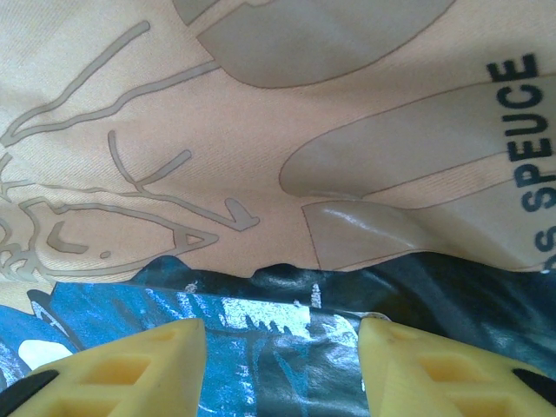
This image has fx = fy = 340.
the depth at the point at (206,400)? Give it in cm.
13.2 centimetres

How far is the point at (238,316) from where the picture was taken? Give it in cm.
10.6 centimetres

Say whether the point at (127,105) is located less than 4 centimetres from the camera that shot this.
no

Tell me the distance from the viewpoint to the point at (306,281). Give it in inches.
3.6 inches

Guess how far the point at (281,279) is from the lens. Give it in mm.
94 millimetres

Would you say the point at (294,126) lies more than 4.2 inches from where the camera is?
no

